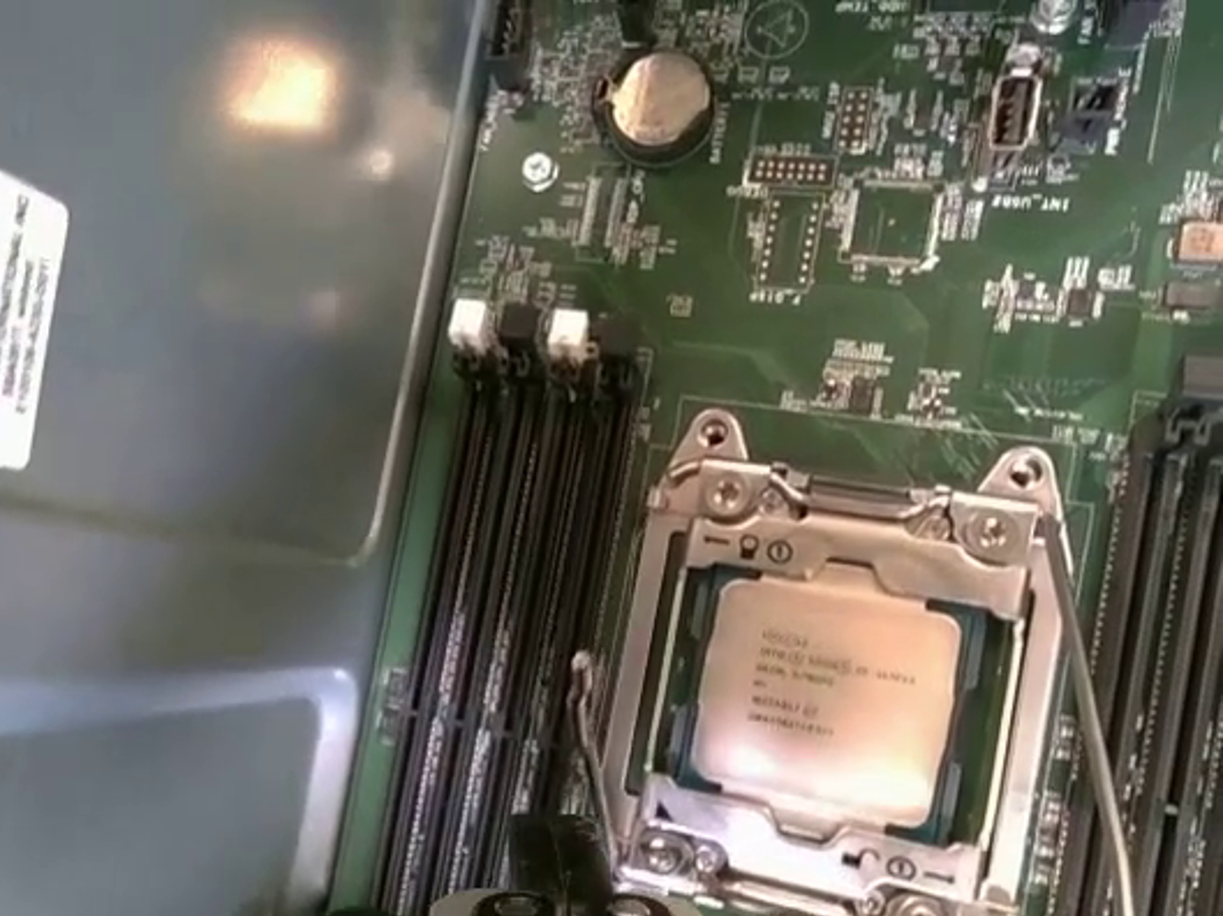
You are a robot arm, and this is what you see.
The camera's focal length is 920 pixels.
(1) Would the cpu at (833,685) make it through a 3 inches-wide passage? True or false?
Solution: true
